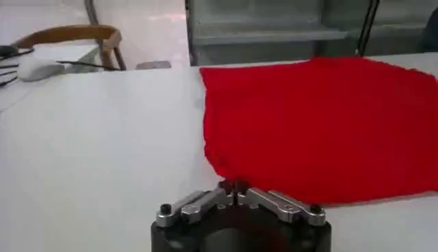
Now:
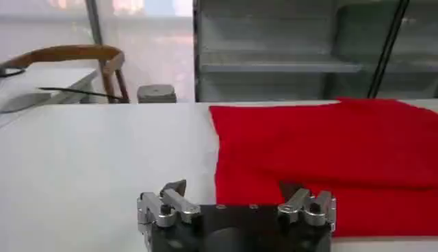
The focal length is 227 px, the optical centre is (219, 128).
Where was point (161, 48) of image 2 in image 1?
[155, 25]
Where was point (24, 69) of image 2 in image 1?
[33, 48]
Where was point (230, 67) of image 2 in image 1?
[222, 39]
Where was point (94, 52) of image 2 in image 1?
[91, 32]
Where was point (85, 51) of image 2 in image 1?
[82, 31]
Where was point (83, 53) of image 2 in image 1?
[80, 33]
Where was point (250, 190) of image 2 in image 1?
[229, 120]
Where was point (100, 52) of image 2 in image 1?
[96, 31]
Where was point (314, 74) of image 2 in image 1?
[305, 43]
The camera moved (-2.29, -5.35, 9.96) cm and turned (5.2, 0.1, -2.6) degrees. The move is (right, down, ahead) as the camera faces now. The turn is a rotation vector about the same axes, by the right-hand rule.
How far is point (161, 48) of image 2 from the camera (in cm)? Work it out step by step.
In image 1: (155, 25)
Lens distortion: small
Without the rotation = (155, 25) rotated by (-5.2, -0.1, 2.6) degrees = (161, 46)
Parallax in y = 46 - 48 = -2 px, too small to triangulate
Estimated depth ~ 164.5 cm
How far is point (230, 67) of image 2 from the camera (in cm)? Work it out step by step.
In image 1: (222, 39)
Lens distortion: small
Without the rotation = (222, 39) rotated by (-5.2, -0.1, 2.6) degrees = (225, 62)
Parallax in x = 225 - 230 = -5 px, too small to triangulate
Estimated depth ~ 118.0 cm
